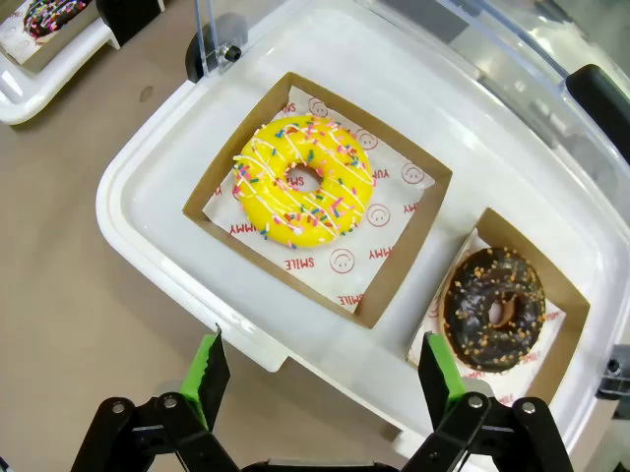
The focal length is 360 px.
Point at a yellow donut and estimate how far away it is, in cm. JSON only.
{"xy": [291, 216], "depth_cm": 21.8}
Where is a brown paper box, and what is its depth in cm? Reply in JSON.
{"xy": [388, 279], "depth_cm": 23.6}
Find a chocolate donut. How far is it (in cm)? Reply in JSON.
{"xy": [495, 274], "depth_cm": 22.8}
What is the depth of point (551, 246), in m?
0.280
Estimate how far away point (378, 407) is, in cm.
23.0
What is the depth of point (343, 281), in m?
0.245
